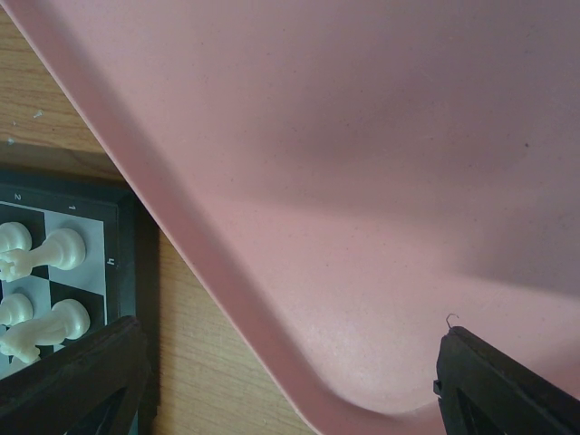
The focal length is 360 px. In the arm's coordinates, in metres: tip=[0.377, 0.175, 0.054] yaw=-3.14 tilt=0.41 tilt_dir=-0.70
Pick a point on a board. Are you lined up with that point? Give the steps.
Board: at (115, 281)
Spot straight below the gripper: (328, 289)
Error right in the picture ≈ -0.086 m
Error up in the picture ≈ -0.003 m
Picture right, in the arm's axes = (cos(yaw), sin(yaw)) = (cos(-3.14), sin(-3.14)) = (-1.000, -0.002)
Picture up, in the arm's axes = (-sin(yaw), cos(yaw)) = (0.002, -1.000)
Move = error right × picture right + error up × picture up = -0.086 × (-1.000, -0.002) + (-0.003) × (0.002, -1.000) = (0.086, 0.003) m
New position = tip + move = (0.377, 0.175) + (0.086, 0.003) = (0.463, 0.178) m
Distance to move = √(0.086² + 0.003²) = 0.086 m
Lined up (within 0.02 m)? 0.086 ≥ 0.02, so no
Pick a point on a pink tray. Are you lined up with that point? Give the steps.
Pink tray: at (359, 167)
Spot straight below the gripper: (328, 289)
Error right in the picture ≈ 0.010 m
Error up in the picture ≈ 0.045 m
Picture right, in the arm's axes = (cos(yaw), sin(yaw)) = (cos(-3.14), sin(-3.14)) = (-1.000, -0.002)
Picture up, in the arm's axes = (-sin(yaw), cos(yaw)) = (0.002, -1.000)
Move = error right × picture right + error up × picture up = 0.010 × (-1.000, -0.002) + 0.045 × (0.002, -1.000) = (-0.010, -0.045) m
New position = tip + move = (0.377, 0.175) + (-0.010, -0.045) = (0.367, 0.130) m
Distance to move = √((-0.010)² + (-0.045)²) = 0.046 m
Lined up (within 0.02 m)? 0.046 ≥ 0.02, so no
